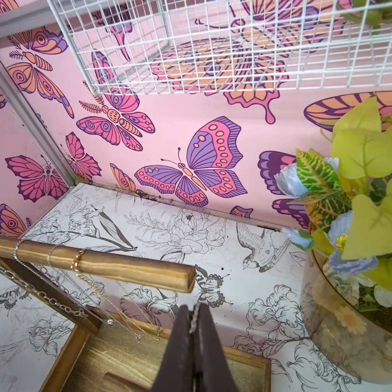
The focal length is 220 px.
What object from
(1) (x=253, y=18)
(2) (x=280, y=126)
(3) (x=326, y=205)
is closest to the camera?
(3) (x=326, y=205)

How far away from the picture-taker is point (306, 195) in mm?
194

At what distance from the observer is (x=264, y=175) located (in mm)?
416

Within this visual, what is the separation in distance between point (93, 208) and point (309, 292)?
1.777ft

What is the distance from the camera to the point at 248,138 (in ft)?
1.251

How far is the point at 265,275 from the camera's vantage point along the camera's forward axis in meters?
0.392

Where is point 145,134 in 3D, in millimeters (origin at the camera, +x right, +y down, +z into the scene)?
(-112, -126, 484)

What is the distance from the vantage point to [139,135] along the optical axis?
19.37 inches

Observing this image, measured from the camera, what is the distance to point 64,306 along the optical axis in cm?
30.8

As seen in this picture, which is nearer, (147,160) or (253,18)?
(253,18)

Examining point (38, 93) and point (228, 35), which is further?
point (38, 93)

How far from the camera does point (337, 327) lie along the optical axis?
0.792ft

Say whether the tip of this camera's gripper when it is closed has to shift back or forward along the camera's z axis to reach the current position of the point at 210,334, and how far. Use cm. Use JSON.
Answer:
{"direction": "back", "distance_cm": 2.1}

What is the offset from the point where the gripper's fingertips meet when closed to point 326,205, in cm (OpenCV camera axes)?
(12.1, -4.1, 11.0)

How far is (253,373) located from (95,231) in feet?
1.414

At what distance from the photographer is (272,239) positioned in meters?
0.437

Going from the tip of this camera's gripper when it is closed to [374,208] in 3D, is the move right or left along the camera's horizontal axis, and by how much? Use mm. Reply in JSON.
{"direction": "right", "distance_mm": 109}

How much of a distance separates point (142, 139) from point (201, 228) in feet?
0.750

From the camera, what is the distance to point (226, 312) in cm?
36.4

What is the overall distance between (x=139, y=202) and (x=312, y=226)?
0.454m

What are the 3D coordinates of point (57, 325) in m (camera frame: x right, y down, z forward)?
(-0.254, 0.220, 0.402)

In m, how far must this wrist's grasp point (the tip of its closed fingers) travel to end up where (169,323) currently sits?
0.314

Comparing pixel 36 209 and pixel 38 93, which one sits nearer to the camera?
pixel 38 93

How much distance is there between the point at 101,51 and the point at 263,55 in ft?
0.946

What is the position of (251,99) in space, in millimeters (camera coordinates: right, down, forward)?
(85, -138, 338)

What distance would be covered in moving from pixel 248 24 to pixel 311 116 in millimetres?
143

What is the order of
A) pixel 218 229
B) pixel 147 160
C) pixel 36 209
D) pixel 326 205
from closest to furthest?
pixel 326 205
pixel 218 229
pixel 147 160
pixel 36 209
